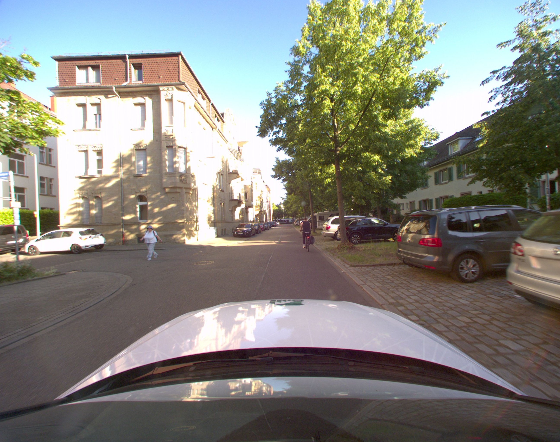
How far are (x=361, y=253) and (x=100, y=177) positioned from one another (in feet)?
63.1

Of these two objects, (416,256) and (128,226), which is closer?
(416,256)

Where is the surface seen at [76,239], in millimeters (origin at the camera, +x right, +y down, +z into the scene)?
(-12552, 1182, 12697)

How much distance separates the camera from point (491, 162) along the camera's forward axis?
25.7 ft

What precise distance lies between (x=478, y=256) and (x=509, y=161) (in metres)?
4.63

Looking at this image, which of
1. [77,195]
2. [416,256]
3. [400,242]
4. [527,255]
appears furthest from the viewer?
[77,195]

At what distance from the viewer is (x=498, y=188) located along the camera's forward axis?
26.5 feet

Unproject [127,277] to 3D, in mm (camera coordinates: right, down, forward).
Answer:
(-4954, 1796, 6625)

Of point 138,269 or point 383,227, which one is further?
point 383,227

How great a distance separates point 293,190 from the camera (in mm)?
23444

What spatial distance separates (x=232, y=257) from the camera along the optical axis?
30.0 ft

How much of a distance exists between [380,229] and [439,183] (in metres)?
15.2

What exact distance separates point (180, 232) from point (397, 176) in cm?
1814

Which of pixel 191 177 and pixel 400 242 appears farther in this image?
pixel 191 177

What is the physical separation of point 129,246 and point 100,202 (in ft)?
15.1

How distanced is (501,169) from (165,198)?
61.9 feet

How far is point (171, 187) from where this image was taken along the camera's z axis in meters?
15.8

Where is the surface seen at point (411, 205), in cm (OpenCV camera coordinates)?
(1668, -182, 2737)

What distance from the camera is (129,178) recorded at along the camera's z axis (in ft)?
52.8

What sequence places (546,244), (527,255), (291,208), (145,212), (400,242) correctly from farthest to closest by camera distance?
(291,208), (145,212), (400,242), (527,255), (546,244)

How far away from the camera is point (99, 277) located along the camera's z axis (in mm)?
6738

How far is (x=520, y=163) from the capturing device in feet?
25.7

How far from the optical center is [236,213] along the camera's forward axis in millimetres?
31548
